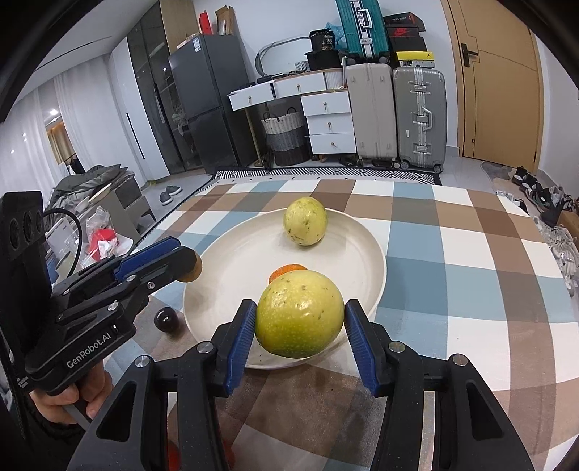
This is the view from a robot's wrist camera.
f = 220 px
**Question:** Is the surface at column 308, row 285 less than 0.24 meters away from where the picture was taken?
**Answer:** yes

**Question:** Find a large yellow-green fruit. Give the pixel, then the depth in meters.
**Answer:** column 300, row 318, 0.104 meters

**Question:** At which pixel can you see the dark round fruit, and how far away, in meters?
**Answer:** column 166, row 318, 0.209 meters

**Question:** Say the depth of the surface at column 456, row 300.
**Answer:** 0.176 meters

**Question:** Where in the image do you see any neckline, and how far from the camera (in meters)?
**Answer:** I can't find the neckline in this picture.

